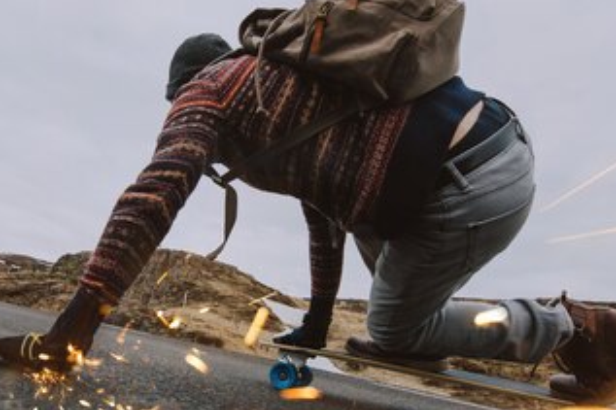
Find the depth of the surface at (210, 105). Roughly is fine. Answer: The camera is separated from the surface at (210, 105) by 1151 mm.
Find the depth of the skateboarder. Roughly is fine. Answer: The camera is separated from the skateboarder by 1126 mm.
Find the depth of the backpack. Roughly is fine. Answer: The camera is separated from the backpack by 1082 mm.
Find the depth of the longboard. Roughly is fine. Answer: The camera is separated from the longboard by 1464 mm.
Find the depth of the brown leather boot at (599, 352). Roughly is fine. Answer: The camera is separated from the brown leather boot at (599, 352) by 1318 mm.
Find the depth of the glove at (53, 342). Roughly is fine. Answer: The camera is separated from the glove at (53, 342) by 981 mm.
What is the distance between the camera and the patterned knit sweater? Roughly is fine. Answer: The picture puts the patterned knit sweater at a depth of 1184 mm.
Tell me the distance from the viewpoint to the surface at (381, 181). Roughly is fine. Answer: Relative to the camera, the surface at (381, 181) sits at a depth of 1112 mm.
